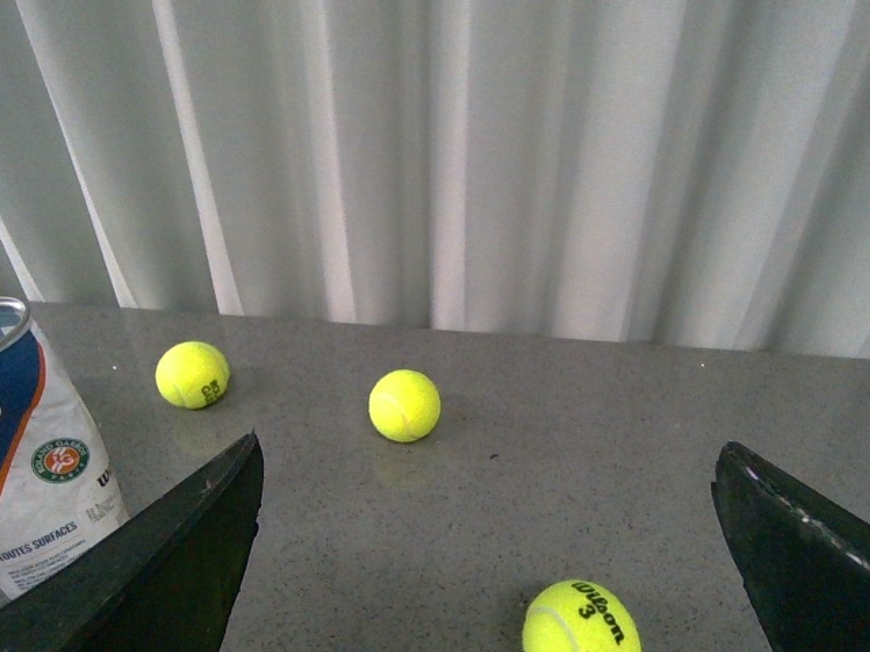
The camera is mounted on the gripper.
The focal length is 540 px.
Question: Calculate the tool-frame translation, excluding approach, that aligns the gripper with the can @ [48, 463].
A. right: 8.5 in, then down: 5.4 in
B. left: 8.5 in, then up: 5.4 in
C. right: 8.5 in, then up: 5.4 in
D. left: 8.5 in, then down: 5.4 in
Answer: D. left: 8.5 in, then down: 5.4 in

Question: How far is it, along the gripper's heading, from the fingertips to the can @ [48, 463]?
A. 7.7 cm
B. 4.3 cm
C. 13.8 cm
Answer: C. 13.8 cm

